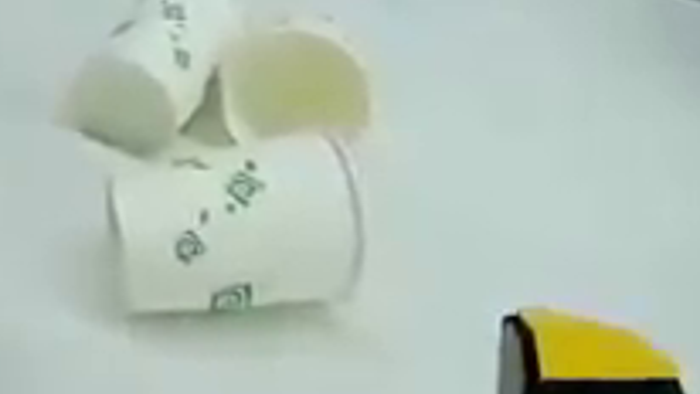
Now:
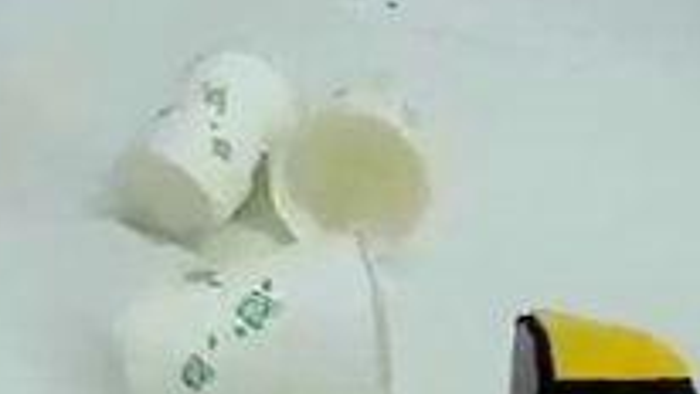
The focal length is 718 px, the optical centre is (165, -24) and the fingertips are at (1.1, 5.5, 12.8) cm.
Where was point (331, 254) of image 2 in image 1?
[304, 143]
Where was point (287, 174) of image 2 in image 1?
[233, 87]
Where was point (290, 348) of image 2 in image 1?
[270, 229]
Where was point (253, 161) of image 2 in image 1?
[206, 73]
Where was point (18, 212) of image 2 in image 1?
out of view
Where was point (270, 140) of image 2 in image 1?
[221, 56]
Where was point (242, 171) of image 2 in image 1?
[198, 81]
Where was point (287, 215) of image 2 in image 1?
[231, 124]
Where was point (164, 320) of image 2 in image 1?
[153, 200]
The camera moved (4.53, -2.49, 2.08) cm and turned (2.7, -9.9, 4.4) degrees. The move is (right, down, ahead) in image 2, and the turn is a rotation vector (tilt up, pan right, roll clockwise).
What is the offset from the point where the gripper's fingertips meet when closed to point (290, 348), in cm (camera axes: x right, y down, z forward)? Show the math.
Match in image 1: (270, 229)
Lens distortion: significant, but it mostly cancels in the depth
Without the rotation = (270, 229) rotated by (-2.7, 9.9, -4.4) degrees = (427, 266)
Parallax in x = 427 − 290 = 137 px
Pixels from centre = 427 − 165 = 262 px
Depth = (focal length × move right − pixels from centre × move ahead) / parallax = (718 × 4.53 − 262 × 2.08) / 137 = (3252.54 − 544.96) / 137 = 2707.58 / 137 = 19.8 cm
Right of the camera ≈ 3.8 cm
Down from the camera ≈ 11.5 cm
Offset = (right, down, depth) − fingertips = (3.8, 11.5, 19.8) − (1.1, 5.5, 12.8) = (2.7, 6.0, 7.0) cm
Between the fingers? no
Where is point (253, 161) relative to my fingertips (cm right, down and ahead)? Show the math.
Match in image 1: (206, 73)
Lens distortion: small
Without the rotation = (206, 73) rotated by (-2.7, 9.9, -4.4) degrees = (343, 102)
Parallax in x = 343 − 253 = 90 px
Pixels from centre = 343 − 165 = 178 px
Depth = (focal length × move right − pixels from centre × move ahead) / parallax = (718 × 4.53 − 178 × 2.08) / 90 = (3252.54 − 370.24) / 90 = 2882.3 / 90 = 32.0 cm
Right of the camera ≈ 4.0 cm
Down from the camera ≈ 8.5 cm
Offset = (right, down, depth) − fingertips = (4.0, 8.5, 32.0) − (1.1, 5.5, 12.8) = (2.9, 3.0, 19.2) cm
Between the fingers? no
